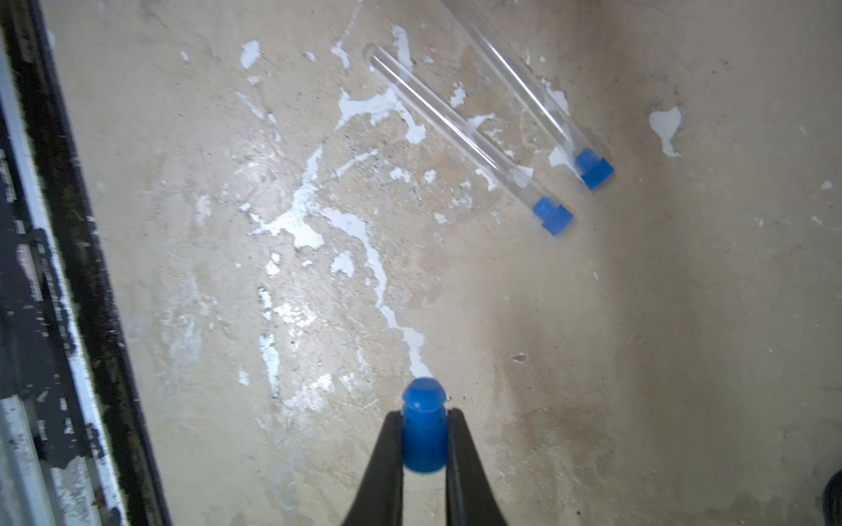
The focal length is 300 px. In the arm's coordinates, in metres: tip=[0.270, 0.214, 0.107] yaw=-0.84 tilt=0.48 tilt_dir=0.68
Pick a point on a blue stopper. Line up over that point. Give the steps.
Blue stopper: pixel (425, 413)
Going straight down, the gripper lands at: (420, 430)
Offset right in the picture ~ 0.001 m
Offset up in the picture ~ 0.010 m
Picture right, in the arm's axes = (cos(yaw), sin(yaw)) = (cos(-0.84), sin(-0.84)) = (0.667, -0.745)
Picture up, in the arm's axes = (-sin(yaw), cos(yaw)) = (0.745, 0.667)
Move = offset right * picture right + offset up * picture up = 0.001 * (0.667, -0.745) + 0.010 * (0.745, 0.667) = (0.008, 0.006) m
Target = tip + move = (0.270, 0.214) + (0.008, 0.006) = (0.278, 0.220) m
Length of the move = sqrt(0.008**2 + 0.006**2) = 0.010 m
Lined up before moving (within 0.02 m)? 0.010 < 0.02, so yes
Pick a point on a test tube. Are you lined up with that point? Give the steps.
Test tube: pixel (489, 159)
Going straight down, the gripper lands at: (420, 430)
Offset right in the picture ~ 0.046 m
Offset up in the picture ~ 0.114 m
Picture right, in the arm's axes = (cos(yaw), sin(yaw)) = (cos(-0.84), sin(-0.84)) = (0.667, -0.745)
Picture up, in the arm's axes = (-sin(yaw), cos(yaw)) = (0.745, 0.667)
Move = offset right * picture right + offset up * picture up = 0.046 * (0.667, -0.745) + 0.114 * (0.745, 0.667) = (0.116, 0.042) m
Target = tip + move = (0.270, 0.214) + (0.116, 0.042) = (0.386, 0.256) m
Length of the move = sqrt(0.116**2 + 0.042**2) = 0.123 m
Lined up (within 0.02 m)? 0.123 >= 0.02, so no
